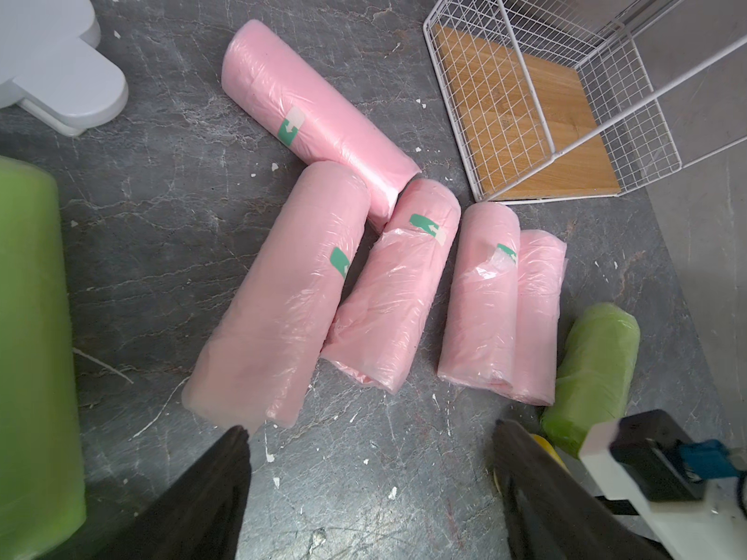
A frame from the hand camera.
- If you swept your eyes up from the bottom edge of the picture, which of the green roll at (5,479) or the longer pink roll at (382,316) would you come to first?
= the green roll
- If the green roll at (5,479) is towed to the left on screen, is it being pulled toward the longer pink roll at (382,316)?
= no
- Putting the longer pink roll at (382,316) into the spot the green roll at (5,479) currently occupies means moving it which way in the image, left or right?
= left
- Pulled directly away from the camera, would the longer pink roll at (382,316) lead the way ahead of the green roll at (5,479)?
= yes
